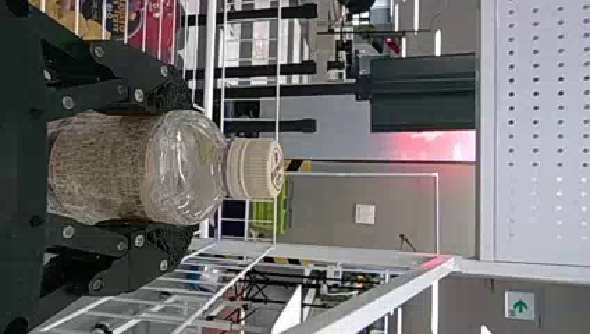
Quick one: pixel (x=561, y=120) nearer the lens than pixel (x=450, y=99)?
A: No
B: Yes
B
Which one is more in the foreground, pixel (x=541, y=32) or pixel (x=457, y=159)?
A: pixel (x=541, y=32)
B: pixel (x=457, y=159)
A
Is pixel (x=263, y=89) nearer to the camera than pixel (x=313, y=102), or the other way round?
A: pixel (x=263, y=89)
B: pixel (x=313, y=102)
A
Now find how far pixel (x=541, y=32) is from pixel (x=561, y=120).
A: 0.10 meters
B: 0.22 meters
A
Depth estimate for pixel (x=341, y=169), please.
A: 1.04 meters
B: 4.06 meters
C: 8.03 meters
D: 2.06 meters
D
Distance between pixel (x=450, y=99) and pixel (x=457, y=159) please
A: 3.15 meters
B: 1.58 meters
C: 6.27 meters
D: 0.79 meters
D
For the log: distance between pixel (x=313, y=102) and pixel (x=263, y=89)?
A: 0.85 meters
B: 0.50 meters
A
